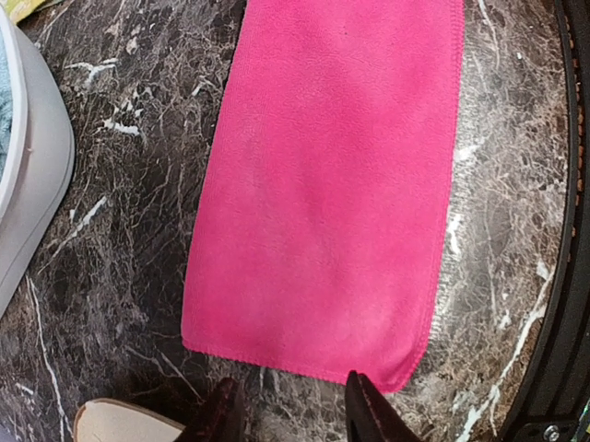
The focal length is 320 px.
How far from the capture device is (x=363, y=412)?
0.07 m

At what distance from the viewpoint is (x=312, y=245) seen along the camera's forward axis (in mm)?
177

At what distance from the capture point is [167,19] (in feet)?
0.65

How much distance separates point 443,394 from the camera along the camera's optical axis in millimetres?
168

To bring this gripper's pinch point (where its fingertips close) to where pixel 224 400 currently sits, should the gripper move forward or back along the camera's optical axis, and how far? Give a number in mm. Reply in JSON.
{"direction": "back", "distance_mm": 18}

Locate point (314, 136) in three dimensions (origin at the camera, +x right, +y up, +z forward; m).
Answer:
(0.016, 0.048, 0.175)

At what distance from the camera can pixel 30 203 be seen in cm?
16.7

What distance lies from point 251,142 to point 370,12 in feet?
0.38

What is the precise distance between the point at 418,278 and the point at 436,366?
6.1 centimetres

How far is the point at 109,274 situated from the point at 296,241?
0.14 meters

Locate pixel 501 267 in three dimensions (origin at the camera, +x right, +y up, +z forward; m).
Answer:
(0.132, -0.028, 0.162)

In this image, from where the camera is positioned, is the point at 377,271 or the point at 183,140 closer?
the point at 377,271

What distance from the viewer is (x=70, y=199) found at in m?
0.22

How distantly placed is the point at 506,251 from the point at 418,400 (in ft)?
0.36

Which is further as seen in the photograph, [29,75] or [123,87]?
[123,87]

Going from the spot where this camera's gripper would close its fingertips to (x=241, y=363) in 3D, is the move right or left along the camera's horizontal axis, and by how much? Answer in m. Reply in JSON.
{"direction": "left", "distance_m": 0.033}

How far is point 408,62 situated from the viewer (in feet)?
0.54

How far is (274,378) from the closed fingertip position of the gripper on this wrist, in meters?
0.11

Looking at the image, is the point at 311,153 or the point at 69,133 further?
the point at 69,133

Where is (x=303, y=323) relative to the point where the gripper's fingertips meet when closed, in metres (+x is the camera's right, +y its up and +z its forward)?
(0.007, -0.005, 0.086)

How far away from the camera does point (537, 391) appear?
0.504ft

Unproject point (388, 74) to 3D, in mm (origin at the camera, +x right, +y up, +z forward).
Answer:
(60, 88, 167)

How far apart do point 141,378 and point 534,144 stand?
32.5 cm

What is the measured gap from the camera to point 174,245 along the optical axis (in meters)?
0.20

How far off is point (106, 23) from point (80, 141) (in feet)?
0.36
